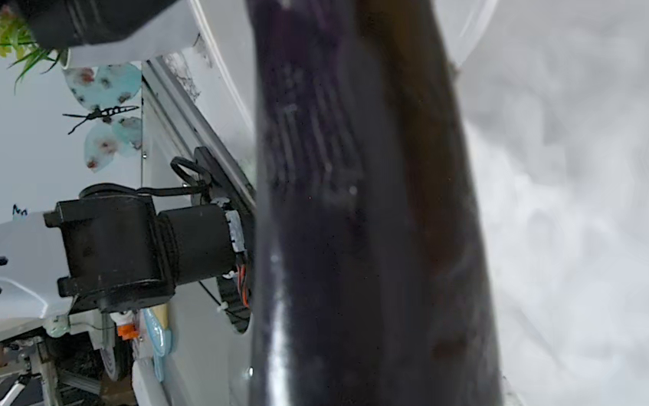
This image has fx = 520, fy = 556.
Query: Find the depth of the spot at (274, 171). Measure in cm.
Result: Roughly 7.3 centimetres.
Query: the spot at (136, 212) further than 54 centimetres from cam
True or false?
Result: False
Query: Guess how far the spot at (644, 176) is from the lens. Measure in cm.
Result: Roughly 17.8 centimetres.
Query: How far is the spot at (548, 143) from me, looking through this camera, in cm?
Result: 20.8 centimetres or so.
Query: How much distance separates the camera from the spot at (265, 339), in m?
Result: Roughly 0.071 metres from the viewpoint.
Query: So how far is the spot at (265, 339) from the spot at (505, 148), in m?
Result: I get 0.183 metres.
